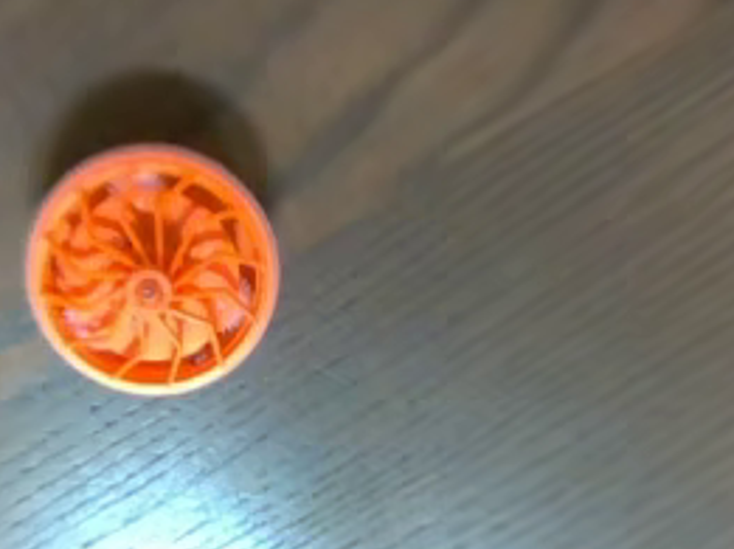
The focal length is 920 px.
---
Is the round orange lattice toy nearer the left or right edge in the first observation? left
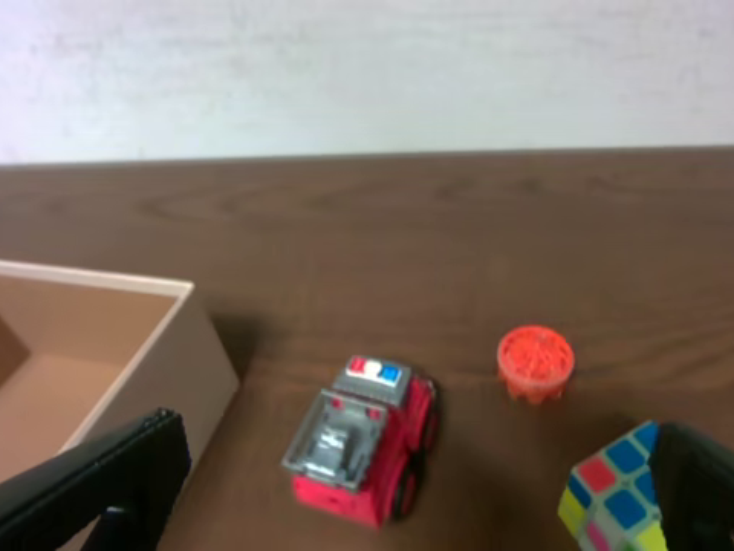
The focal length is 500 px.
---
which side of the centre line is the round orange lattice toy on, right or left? right
